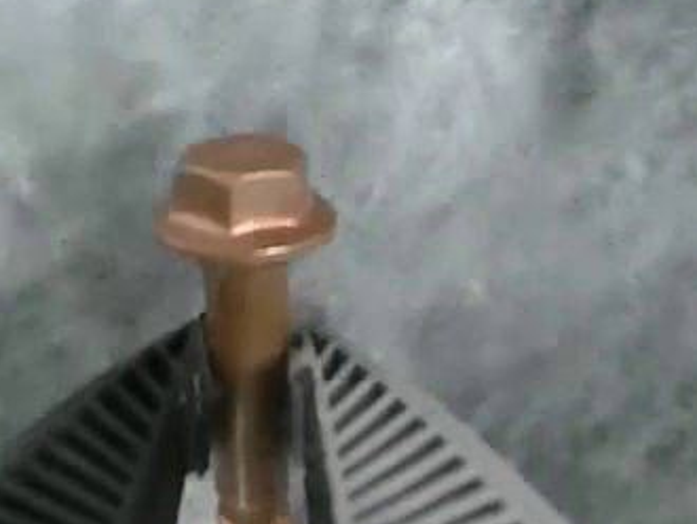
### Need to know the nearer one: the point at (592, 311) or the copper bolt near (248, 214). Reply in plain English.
Comparing how far the point at (592, 311) and the copper bolt near (248, 214) are from the camera, the nearer is the copper bolt near (248, 214).

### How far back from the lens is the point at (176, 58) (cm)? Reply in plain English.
The z-distance from the camera to the point at (176, 58) is 14.9 cm.

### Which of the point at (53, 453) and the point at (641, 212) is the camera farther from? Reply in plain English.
Of the point at (53, 453) and the point at (641, 212), the one with the larger depth is the point at (641, 212).

